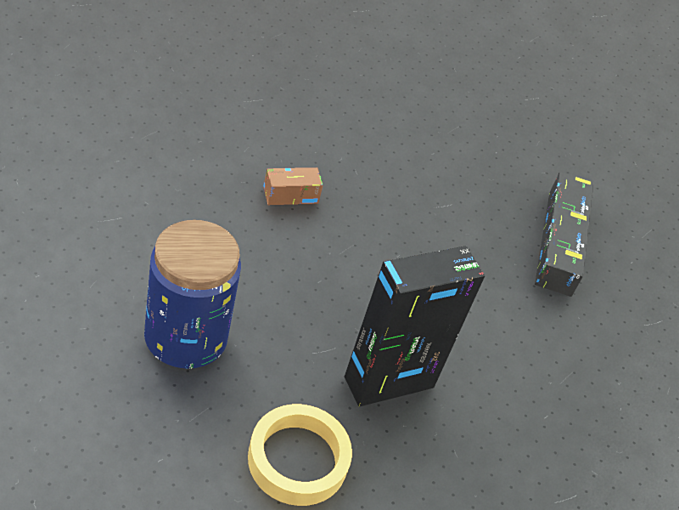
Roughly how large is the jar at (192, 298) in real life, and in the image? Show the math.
True size ≈ 15.6 cm
Edges: (186, 367), (199, 220)
Size in pixels = √((199 - 186)² + (367 - 220)²) = 148 px
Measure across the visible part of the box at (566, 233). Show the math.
True size ≈ 5.4 cm
Edges: (543, 230), (586, 237)
Size in pixels = √((586 - 543)² + (237 - 230)²) = 44 px
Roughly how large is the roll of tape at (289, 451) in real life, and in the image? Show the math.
True size ≈ 9.9 cm
Edges: (251, 439), (347, 471)
Size in pixels = √((347 - 251)² + (471 - 439)²) = 101 px
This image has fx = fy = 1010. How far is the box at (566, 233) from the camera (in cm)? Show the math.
Distance from the camera = focal length · true size / size in pixels = 1010 · 5.4 / 44 = 124.0 cm
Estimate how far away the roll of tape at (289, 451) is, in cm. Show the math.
Distance from the camera = focal length · true size / size in pixels = 1010 · 9.9 / 101 = 99.0 cm
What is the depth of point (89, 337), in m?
1.059
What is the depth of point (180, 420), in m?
1.014
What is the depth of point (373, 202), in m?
1.279
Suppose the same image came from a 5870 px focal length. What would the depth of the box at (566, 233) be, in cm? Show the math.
Distance from the camera = focal length · true size / size in pixels = 5870 · 5.4 / 44 = 720.4 cm
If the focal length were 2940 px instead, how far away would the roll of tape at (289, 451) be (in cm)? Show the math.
Distance from the camera = focal length · true size / size in pixels = 2940 · 9.9 / 101 = 288.2 cm
